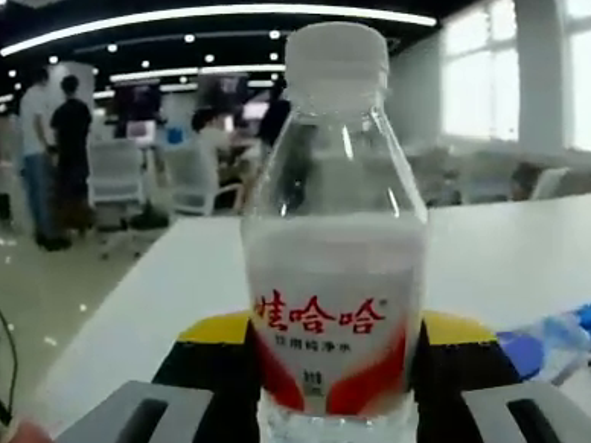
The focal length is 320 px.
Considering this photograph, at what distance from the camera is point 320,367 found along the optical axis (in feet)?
0.270

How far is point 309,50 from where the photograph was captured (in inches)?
3.13

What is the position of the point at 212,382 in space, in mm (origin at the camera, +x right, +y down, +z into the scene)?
(-22, 42, 75)

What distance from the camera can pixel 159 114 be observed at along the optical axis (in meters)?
3.062

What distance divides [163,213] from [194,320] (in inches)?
113.47

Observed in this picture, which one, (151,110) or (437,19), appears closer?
(151,110)

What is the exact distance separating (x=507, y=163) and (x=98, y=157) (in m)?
3.413

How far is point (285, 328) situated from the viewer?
0.084 metres

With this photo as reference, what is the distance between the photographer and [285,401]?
0.306 ft

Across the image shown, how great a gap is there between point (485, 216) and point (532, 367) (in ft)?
2.583

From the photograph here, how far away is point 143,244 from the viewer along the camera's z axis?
2.785 m

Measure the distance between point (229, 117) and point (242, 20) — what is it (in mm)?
2308

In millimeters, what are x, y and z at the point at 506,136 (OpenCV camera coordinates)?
(2231, -852, 2817)

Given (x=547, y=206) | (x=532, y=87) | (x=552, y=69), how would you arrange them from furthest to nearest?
1. (x=532, y=87)
2. (x=552, y=69)
3. (x=547, y=206)

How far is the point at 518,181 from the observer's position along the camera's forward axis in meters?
2.163

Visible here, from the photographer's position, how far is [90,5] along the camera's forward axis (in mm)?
2805

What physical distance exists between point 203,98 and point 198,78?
0.691 ft

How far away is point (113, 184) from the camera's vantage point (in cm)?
237.3

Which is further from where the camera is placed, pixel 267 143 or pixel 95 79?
pixel 95 79

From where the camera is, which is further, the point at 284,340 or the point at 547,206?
the point at 547,206

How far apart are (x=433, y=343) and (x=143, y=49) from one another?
6.127m

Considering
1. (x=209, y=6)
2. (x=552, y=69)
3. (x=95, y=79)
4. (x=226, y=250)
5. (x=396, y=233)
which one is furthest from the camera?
(x=95, y=79)

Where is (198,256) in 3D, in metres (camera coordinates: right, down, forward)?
(-0.234, 0.088, 0.758)
